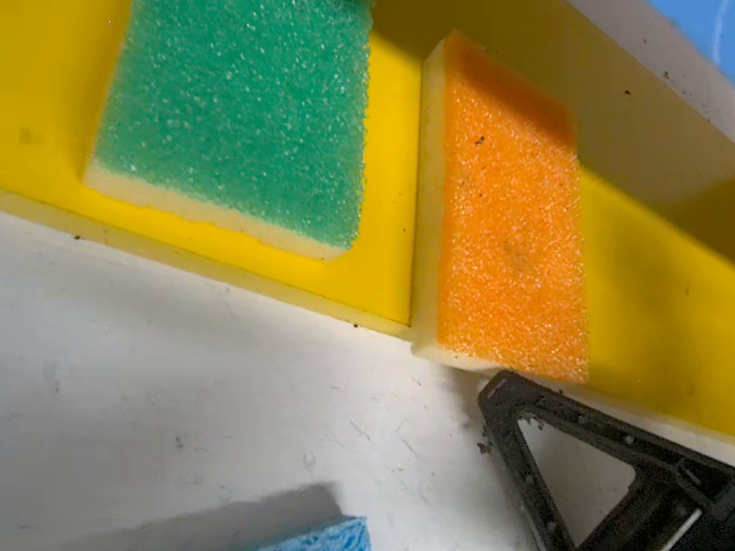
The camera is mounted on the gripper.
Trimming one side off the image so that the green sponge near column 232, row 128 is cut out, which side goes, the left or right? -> Left
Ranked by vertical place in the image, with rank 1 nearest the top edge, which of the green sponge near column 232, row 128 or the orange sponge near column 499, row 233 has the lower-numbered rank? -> The green sponge
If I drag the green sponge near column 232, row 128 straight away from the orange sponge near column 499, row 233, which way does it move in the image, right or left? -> Left
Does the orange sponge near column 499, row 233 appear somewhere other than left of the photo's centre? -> Yes
